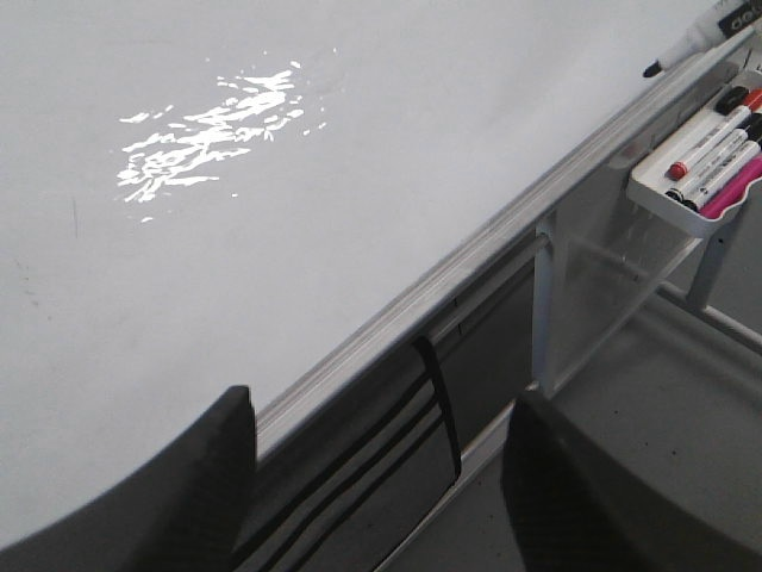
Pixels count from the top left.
- Estimate the distance from the fingertips to the marker at pixel [710, 23].
- 0.209 meters
